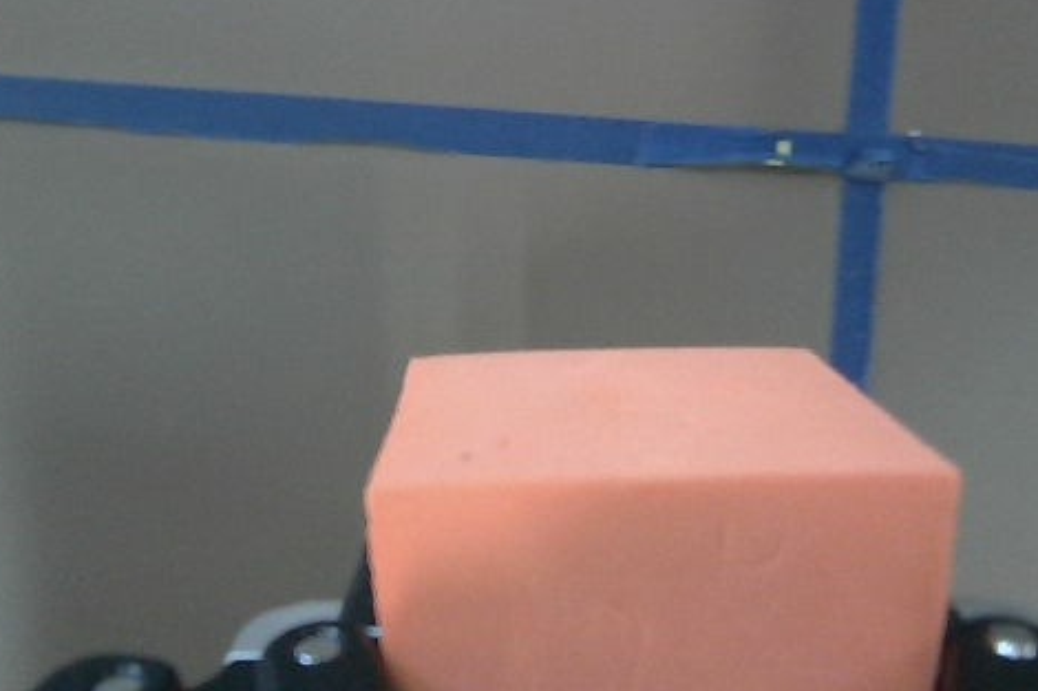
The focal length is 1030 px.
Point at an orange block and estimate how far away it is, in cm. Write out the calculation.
Location: (661, 566)
Edges: (376, 590), (948, 590)
Apparent size = 948 - 376 = 572 px
Actual size: about 6.2 cm
Distance from the camera = focal length * actual size / apparent size = 1030 * 6.2 / 572 = 11.2 cm
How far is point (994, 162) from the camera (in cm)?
23.3
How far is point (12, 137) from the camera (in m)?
0.209
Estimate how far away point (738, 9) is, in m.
0.222
